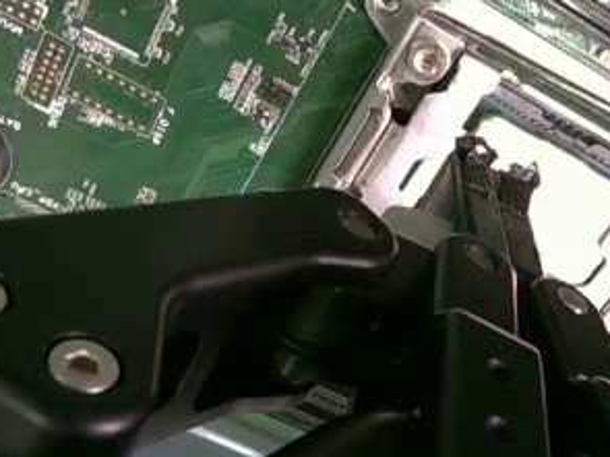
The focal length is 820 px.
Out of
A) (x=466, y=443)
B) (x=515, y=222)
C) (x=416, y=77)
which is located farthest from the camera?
(x=416, y=77)

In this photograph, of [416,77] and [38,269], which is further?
[416,77]

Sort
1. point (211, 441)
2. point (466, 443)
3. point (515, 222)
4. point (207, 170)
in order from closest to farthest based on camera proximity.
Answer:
point (466, 443) → point (515, 222) → point (207, 170) → point (211, 441)

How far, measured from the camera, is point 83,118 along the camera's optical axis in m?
0.19

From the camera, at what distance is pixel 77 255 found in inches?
3.45

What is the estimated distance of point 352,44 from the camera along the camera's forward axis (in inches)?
6.76

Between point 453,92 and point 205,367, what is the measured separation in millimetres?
88

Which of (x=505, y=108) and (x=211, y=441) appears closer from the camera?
(x=505, y=108)

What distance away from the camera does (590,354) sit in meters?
0.11

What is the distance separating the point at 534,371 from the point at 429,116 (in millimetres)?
85

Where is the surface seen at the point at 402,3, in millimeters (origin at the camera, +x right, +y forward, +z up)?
(20, 165, 46)

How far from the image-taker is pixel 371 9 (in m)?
0.17

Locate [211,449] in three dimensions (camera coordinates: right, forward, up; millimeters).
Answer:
(-24, 216, -57)

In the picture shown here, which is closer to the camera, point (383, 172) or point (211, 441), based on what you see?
point (383, 172)

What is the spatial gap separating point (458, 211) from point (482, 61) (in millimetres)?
38

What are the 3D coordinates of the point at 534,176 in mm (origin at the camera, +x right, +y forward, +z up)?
(49, 169, 11)

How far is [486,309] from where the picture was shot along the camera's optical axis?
11.0cm

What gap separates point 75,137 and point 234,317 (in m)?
0.10

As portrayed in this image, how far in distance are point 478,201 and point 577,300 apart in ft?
0.09

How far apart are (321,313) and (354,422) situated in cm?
2.2

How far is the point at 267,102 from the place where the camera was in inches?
7.08

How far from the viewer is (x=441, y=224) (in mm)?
141

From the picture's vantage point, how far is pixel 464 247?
12.4cm
